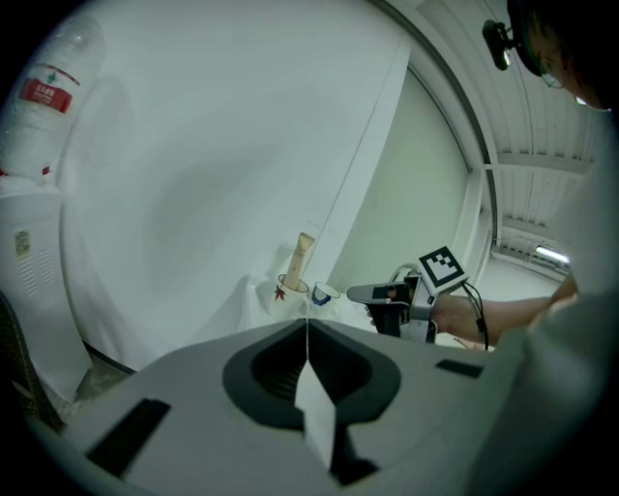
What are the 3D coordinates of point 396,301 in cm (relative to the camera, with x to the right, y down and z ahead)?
(13.3, 8.4, 19.7)

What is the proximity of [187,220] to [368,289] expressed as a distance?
16.97 inches

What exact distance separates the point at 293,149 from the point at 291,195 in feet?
0.41

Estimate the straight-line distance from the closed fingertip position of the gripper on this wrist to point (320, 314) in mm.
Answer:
288

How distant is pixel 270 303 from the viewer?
0.32 metres

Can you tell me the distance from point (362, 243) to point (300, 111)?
0.59m

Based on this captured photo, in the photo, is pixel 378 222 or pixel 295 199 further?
pixel 378 222

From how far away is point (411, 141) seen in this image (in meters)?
0.66

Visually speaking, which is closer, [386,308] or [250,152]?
[386,308]

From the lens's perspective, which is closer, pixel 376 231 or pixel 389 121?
pixel 389 121

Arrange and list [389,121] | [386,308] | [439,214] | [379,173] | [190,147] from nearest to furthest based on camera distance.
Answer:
[386,308], [190,147], [389,121], [379,173], [439,214]

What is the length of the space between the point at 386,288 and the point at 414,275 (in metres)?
0.05

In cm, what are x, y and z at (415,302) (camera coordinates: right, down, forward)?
(14.3, 7.5, 16.4)

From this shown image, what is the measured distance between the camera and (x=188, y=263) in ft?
1.05

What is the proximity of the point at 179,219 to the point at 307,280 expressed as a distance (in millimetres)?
398

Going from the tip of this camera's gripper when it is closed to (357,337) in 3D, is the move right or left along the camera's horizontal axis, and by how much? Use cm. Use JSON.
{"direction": "right", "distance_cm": 2.0}

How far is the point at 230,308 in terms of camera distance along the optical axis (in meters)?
0.39

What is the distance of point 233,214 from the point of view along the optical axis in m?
0.34

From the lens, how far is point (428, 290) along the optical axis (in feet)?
0.53

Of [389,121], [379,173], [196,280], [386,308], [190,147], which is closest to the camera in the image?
[386,308]

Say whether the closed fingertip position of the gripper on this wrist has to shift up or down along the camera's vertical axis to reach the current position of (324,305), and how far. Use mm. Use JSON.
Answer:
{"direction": "down", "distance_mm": 97}

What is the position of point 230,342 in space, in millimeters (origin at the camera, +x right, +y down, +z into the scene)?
(-43, 52, 66)

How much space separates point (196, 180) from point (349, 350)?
424 mm

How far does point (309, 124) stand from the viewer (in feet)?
1.11

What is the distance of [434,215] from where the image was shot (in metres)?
0.92

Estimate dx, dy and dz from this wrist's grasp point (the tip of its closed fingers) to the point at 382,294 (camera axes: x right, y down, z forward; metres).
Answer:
(0.108, 0.021, 0.101)

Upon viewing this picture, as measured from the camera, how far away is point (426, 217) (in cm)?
87.2
